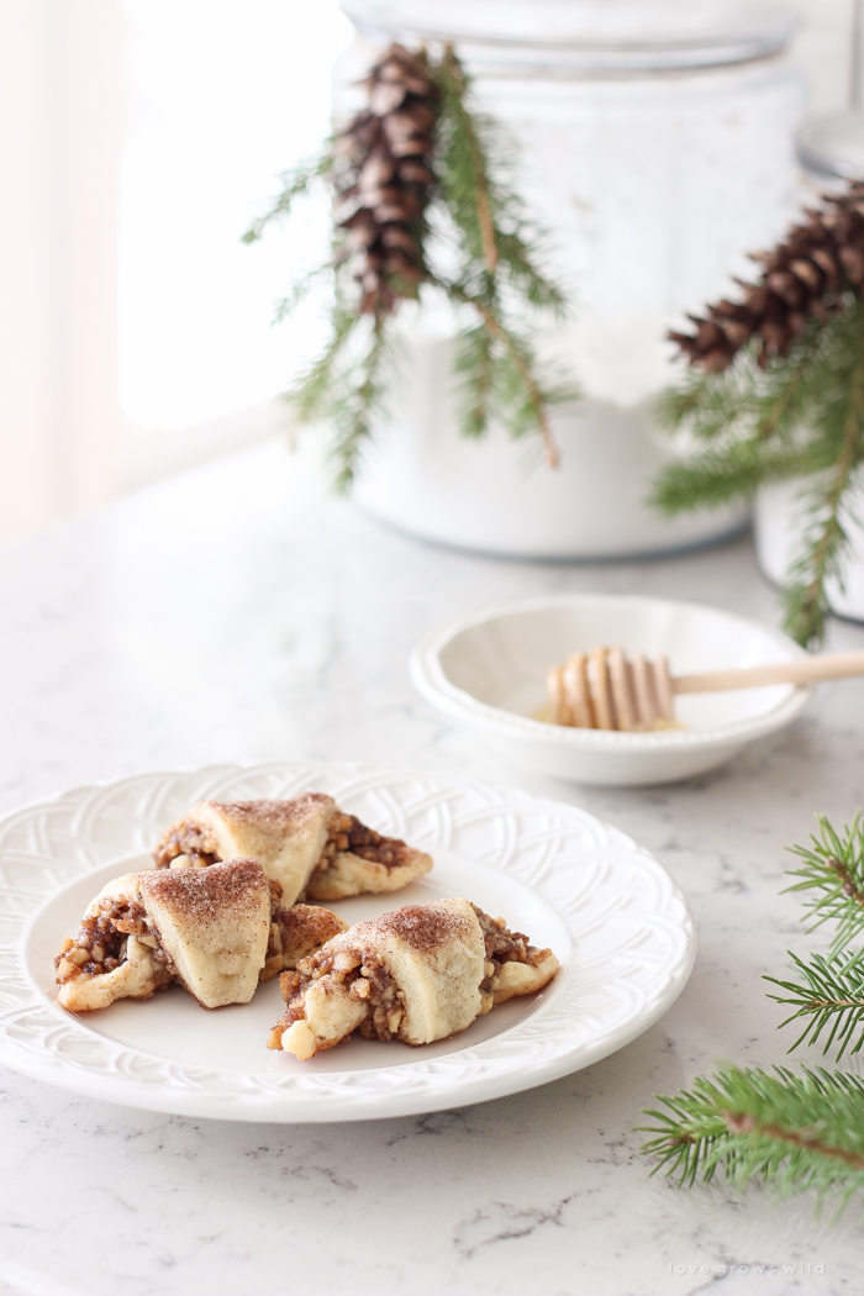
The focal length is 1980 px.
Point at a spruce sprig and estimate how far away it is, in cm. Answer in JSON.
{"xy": [446, 264], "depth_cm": 85.4}
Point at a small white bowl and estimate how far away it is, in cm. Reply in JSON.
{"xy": [567, 625], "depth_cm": 79.1}
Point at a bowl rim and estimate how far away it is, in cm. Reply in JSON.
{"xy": [596, 737], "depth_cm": 67.9}
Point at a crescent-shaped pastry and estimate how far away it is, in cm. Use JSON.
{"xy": [186, 937], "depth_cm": 55.9}
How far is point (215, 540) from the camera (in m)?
0.95
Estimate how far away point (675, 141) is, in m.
0.83
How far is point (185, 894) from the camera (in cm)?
56.5
